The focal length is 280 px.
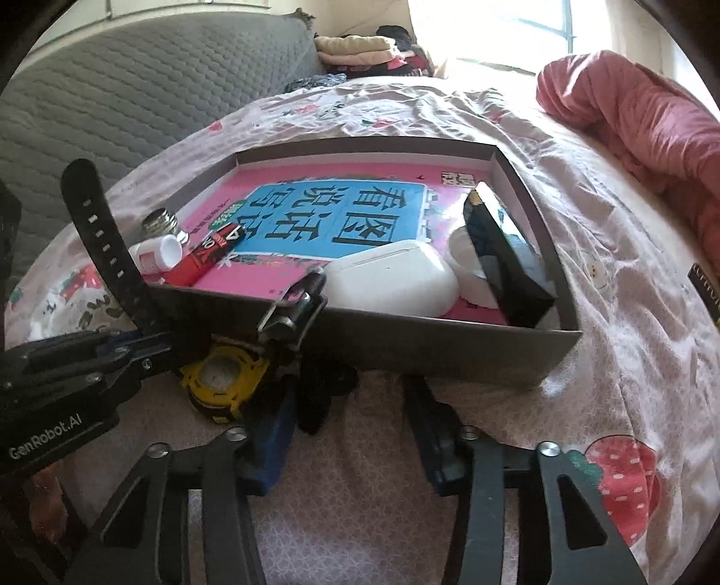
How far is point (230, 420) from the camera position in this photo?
0.111m

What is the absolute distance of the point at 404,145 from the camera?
0.239 m

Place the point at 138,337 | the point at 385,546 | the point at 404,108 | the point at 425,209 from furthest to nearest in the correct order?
the point at 404,108, the point at 425,209, the point at 138,337, the point at 385,546

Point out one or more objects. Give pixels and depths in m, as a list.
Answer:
- watch [222,380]: 0.118 m
- dark box [508,266]: 0.086 m
- white earbud case [391,277]: 0.111 m
- shallow grey tray [405,347]: 0.097 m

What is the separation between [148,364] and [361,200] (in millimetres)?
179

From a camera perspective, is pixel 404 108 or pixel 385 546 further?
pixel 404 108

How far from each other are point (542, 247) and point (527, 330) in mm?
67

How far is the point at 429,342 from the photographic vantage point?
91mm

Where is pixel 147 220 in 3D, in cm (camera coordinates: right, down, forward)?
(-17.2, -7.3, 17.4)

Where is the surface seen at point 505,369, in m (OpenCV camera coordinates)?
(0.057, 0.023, 0.094)

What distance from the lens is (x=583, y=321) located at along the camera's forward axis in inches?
3.86

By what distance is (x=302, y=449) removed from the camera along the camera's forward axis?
0.101 m

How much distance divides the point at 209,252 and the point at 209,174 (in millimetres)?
160

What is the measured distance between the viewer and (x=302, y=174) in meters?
0.257

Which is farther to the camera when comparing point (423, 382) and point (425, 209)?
point (425, 209)

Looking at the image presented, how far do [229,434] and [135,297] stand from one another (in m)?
0.075

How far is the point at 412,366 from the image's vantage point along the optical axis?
0.108m

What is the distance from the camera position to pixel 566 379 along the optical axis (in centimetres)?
9.1
